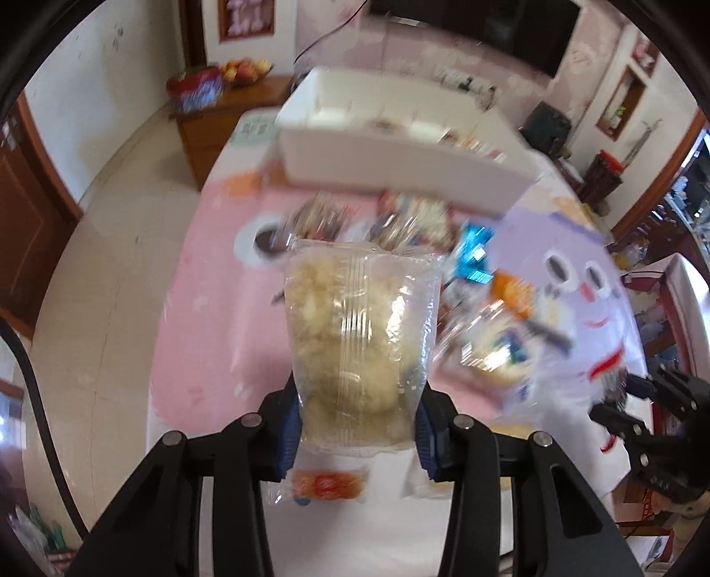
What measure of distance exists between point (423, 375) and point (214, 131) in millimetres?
1235

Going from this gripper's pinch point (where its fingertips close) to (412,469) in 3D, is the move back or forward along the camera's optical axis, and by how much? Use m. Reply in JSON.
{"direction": "forward", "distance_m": 0.048}

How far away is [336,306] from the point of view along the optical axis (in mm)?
93

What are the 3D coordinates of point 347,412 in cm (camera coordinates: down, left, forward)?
(3.9, 0.2, 8.9)

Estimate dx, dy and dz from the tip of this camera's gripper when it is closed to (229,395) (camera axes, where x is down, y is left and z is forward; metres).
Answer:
(0.040, 0.097, 0.061)

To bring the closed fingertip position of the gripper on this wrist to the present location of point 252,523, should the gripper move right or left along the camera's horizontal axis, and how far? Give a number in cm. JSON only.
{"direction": "left", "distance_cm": 2.0}

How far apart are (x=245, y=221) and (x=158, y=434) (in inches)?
8.98

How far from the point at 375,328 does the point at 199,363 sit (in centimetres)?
17.9

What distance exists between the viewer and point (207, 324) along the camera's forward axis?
21.5 centimetres

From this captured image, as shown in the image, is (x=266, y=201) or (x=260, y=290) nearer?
(x=260, y=290)

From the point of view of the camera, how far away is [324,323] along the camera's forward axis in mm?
91

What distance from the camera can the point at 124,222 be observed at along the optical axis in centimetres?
106.5

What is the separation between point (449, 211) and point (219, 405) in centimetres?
30.1

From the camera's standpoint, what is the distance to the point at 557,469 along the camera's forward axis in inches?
1.87

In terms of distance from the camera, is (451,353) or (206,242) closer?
(451,353)

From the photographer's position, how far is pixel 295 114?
0.279 m

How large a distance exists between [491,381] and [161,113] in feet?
9.928

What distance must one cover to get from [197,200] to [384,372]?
4.662ft

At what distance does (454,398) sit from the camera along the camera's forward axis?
206 millimetres

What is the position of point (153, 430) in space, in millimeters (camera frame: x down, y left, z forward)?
(109, 168, 166)

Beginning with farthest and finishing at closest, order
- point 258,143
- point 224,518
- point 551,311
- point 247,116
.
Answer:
point 247,116, point 258,143, point 551,311, point 224,518

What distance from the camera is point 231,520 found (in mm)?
39

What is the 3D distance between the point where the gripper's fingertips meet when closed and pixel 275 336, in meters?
0.108

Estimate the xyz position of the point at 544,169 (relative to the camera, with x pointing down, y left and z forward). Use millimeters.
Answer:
(-277, -404, 423)

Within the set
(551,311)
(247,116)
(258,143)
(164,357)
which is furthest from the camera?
(247,116)

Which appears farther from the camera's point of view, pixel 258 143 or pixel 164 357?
pixel 258 143

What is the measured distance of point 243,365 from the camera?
20.3 cm
